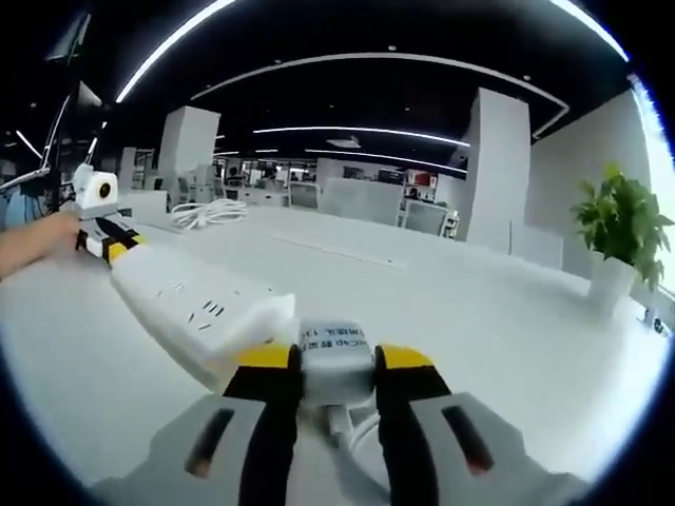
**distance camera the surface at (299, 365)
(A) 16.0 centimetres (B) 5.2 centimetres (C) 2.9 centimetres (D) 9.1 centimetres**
(D) 9.1 centimetres

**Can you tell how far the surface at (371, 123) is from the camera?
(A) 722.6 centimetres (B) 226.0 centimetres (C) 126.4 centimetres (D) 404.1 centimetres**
(D) 404.1 centimetres

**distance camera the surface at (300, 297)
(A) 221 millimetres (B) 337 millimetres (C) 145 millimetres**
(A) 221 millimetres

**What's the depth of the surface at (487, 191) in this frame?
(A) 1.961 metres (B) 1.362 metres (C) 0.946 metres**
(A) 1.961 metres

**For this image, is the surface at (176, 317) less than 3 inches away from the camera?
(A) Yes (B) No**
(B) No

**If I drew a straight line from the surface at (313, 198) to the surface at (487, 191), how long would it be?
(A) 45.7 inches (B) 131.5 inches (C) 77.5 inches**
(C) 77.5 inches

